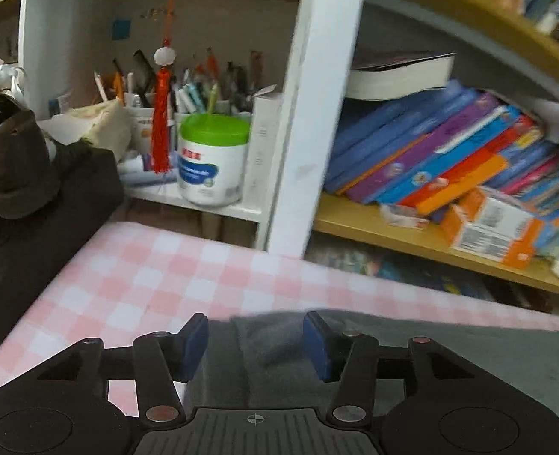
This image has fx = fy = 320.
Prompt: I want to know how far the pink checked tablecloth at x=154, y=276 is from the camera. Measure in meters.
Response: Roughly 0.279 m.

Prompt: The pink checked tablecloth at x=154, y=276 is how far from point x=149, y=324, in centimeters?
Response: I get 5.7 cm.

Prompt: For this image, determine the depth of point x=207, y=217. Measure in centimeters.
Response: It's roughly 40.8 cm from the lens.

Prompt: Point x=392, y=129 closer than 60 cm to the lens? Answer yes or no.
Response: yes

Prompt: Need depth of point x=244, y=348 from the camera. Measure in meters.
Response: About 0.220 m from the camera.

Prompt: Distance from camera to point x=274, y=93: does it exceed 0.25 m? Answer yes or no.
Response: yes

